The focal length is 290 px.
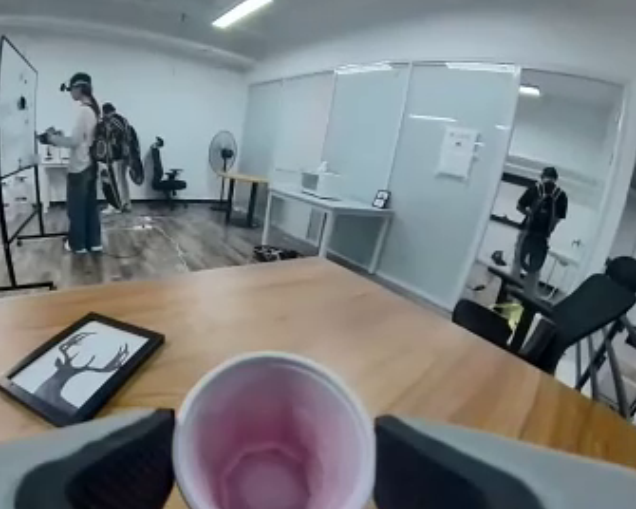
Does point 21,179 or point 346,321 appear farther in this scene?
point 21,179

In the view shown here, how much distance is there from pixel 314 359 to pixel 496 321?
1.544 m

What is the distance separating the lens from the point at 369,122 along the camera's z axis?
3.288 m

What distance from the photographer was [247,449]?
101mm

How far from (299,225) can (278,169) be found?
1180 millimetres

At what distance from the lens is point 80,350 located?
310 mm

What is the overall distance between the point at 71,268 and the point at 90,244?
0.466 meters

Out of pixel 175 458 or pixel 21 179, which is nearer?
pixel 175 458

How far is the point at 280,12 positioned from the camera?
364.4 centimetres

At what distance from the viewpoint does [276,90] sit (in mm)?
4331

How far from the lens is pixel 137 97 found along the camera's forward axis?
3814 millimetres

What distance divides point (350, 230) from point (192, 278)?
3017 mm

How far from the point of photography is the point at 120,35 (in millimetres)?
3196

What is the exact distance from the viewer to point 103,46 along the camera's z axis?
318.6 centimetres

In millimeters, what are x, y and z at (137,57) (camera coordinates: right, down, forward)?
(-2792, -3296, 3604)

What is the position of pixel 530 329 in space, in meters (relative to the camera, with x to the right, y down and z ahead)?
(0.993, 0.327, 1.180)

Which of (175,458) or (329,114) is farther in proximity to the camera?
(329,114)

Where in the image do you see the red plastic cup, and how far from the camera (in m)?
(276,462), 0.101 m
